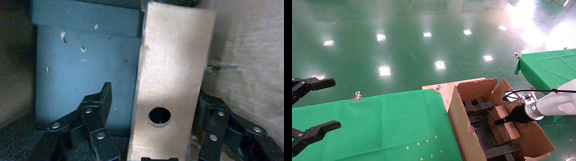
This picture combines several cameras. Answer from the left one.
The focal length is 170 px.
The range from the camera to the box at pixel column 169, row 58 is twelve centimetres.
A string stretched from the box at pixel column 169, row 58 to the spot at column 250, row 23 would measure six centimetres.
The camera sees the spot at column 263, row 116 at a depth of ten centimetres.
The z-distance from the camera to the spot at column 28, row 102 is twenty-six centimetres.
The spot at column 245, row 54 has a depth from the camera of twelve centimetres.
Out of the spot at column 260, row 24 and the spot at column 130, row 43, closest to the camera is the spot at column 260, row 24.
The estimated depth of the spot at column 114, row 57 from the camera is twenty-four centimetres.
